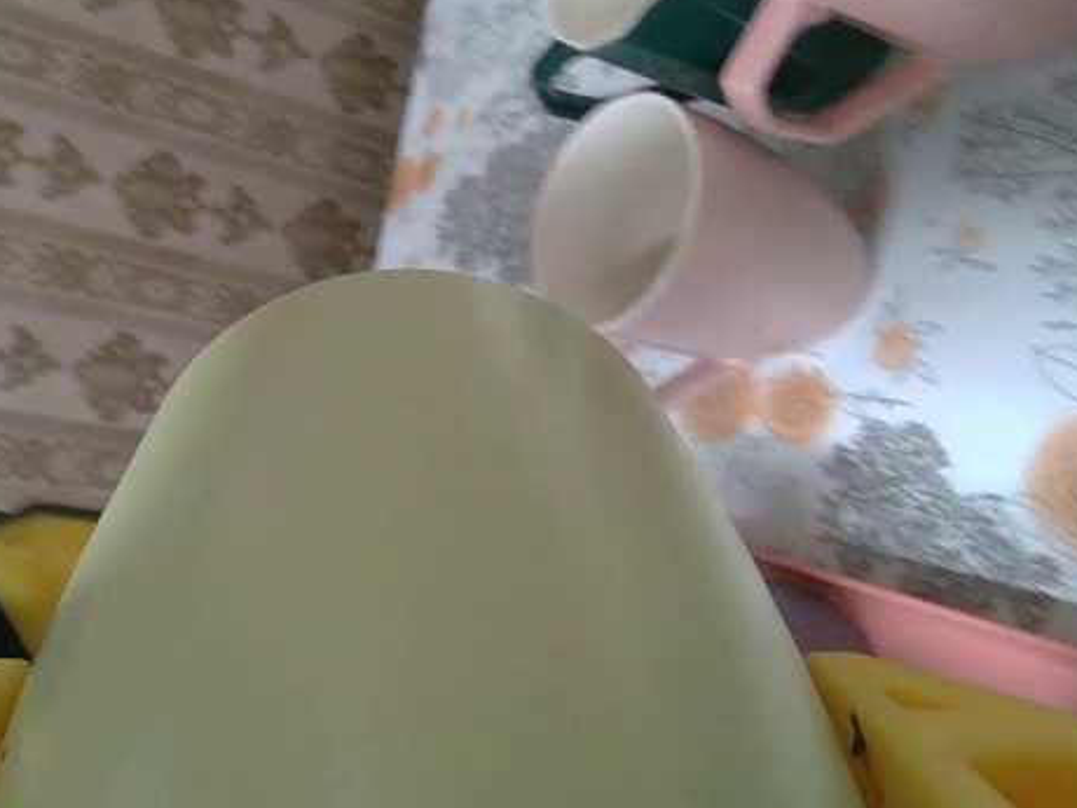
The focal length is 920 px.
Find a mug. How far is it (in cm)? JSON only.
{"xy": [743, 251], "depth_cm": 28.1}
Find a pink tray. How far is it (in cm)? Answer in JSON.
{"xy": [942, 640], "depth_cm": 27.4}
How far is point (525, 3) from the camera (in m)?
0.576
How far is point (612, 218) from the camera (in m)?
0.331
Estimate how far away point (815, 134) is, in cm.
28.0
